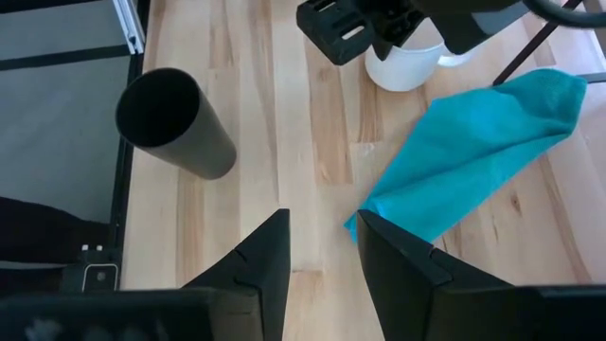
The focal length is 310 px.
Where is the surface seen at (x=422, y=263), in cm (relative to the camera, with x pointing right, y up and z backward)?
(2.7, -2.1, -6.9)

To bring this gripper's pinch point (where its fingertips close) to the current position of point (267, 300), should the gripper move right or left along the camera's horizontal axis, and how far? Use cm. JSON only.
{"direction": "left", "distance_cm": 1.7}

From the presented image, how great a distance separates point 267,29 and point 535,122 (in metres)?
0.35

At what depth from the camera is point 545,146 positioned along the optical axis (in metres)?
0.33

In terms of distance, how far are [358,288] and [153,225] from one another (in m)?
0.25

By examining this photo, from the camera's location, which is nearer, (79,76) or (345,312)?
(345,312)

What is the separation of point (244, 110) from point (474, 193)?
287 millimetres

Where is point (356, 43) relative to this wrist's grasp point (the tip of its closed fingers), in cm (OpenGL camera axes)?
(2.9, 10.9, -11.0)

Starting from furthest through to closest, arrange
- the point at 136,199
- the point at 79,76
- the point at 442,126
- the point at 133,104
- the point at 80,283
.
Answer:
the point at 79,76, the point at 136,199, the point at 442,126, the point at 80,283, the point at 133,104

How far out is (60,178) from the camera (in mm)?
1222

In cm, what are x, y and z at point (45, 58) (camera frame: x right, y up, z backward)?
(-115.1, 50.4, -138.0)

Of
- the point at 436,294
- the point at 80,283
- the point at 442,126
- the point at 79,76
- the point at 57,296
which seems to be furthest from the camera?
the point at 79,76

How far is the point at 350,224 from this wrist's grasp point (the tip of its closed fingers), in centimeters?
23.5

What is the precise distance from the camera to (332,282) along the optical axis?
330mm

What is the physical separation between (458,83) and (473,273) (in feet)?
1.24

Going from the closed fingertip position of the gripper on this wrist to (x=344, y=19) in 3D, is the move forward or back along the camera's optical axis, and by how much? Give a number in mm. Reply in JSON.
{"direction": "forward", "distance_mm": 107}

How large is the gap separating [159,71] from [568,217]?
17.17 inches

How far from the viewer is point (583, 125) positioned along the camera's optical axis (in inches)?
13.89

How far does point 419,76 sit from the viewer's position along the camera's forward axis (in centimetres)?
36.3

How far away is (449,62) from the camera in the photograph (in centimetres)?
37.8

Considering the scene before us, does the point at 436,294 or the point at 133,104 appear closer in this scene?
the point at 436,294

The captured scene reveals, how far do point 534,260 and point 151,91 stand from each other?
1.367ft

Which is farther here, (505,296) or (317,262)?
(317,262)

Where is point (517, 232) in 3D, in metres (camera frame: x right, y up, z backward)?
(0.230, -0.066, -0.327)

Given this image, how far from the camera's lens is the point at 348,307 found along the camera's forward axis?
322 mm

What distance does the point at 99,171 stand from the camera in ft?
4.01

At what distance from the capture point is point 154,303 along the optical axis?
0.03m
